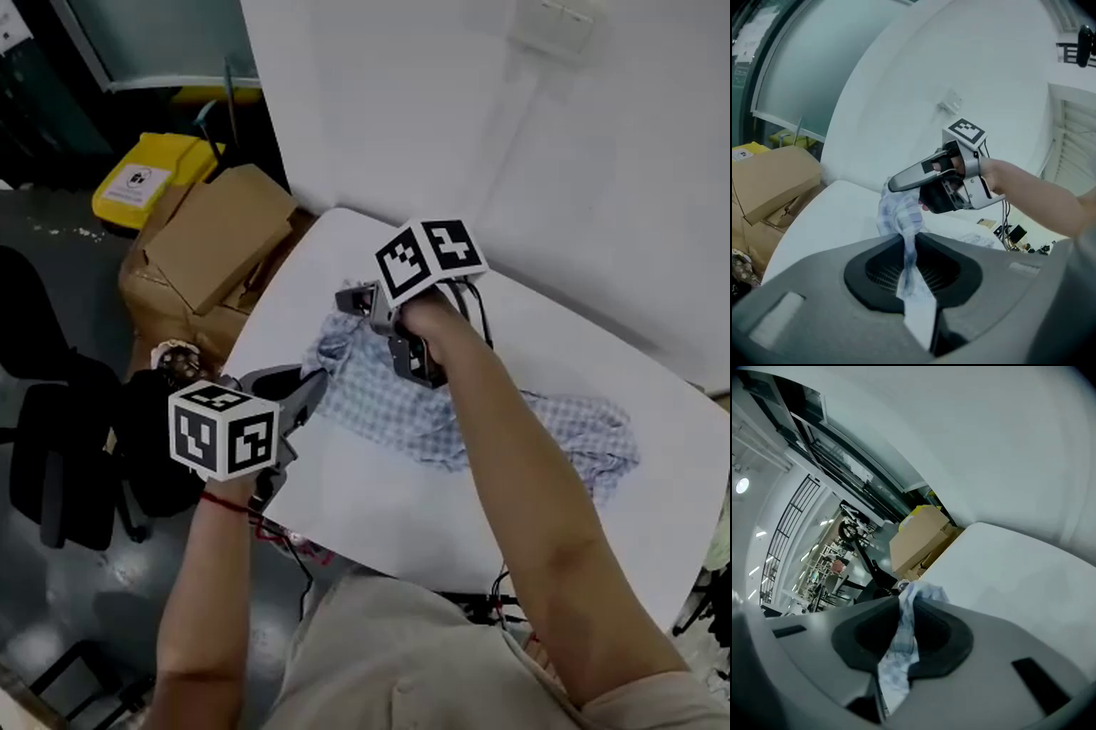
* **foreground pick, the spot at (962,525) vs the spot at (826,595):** spot at (962,525)
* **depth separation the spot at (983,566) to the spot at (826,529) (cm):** 310.2
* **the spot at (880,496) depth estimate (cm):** 172.9
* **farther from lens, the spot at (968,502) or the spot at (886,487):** spot at (886,487)
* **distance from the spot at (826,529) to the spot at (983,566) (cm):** 476.2
